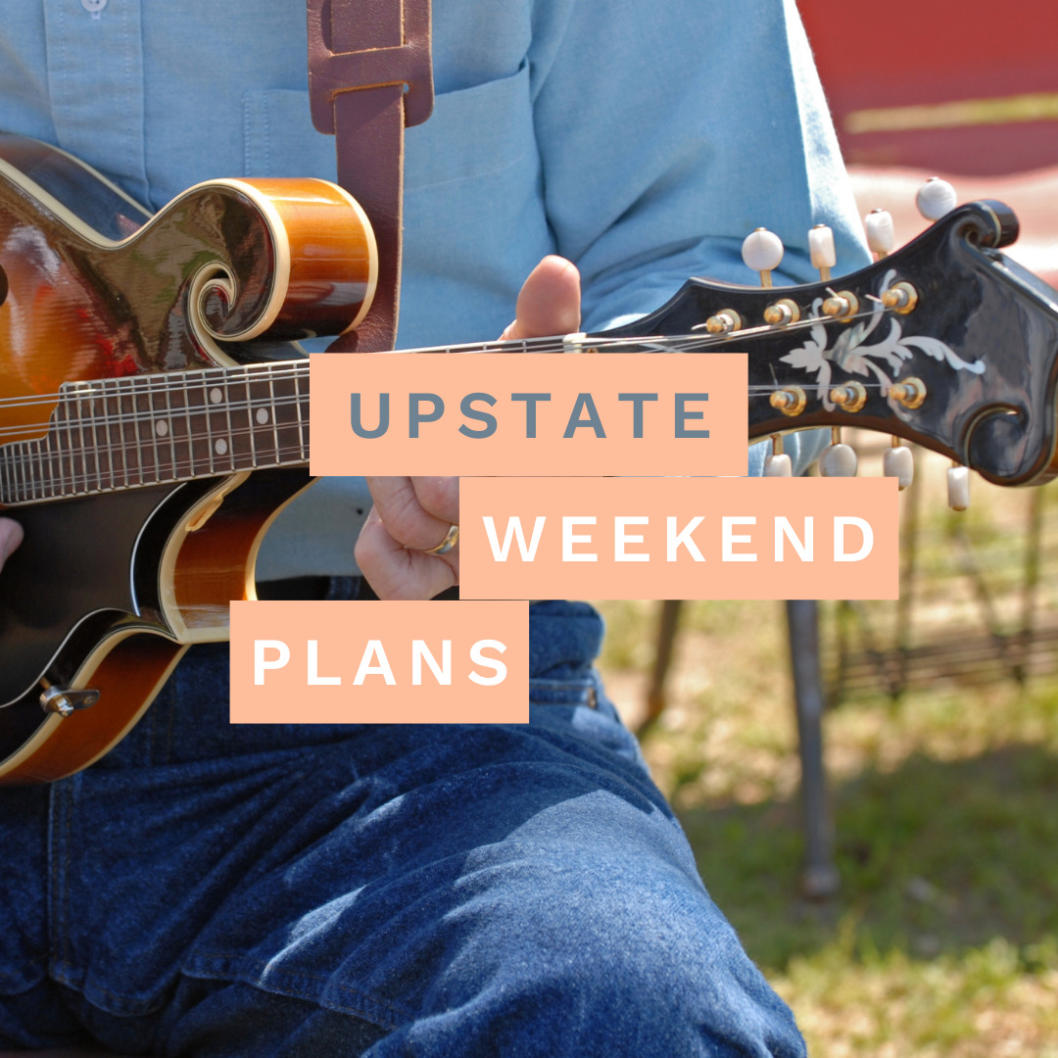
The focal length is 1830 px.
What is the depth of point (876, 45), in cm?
142.1
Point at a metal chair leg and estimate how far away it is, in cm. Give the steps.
Location: (811, 751)
Opposite edges: (801, 601), (822, 897)
Size in the image = √((822 - 801)² + (897 - 601)²) = 297 px
True size ≈ 20.0 cm
Distance = focal length × true size / size in the image = 1830 × 20.0 / 297 = 123.2 cm
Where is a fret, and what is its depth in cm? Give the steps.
Location: (96, 435)
Opposite edges: (93, 383), (100, 491)
Size in the image = √((100 - 93)² + (491 - 383)²) = 108 px
True size ≈ 4.2 cm
Distance = focal length × true size / size in the image = 1830 × 4.2 / 108 = 71.2 cm
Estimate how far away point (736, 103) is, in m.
0.730
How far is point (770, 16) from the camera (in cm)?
72.5
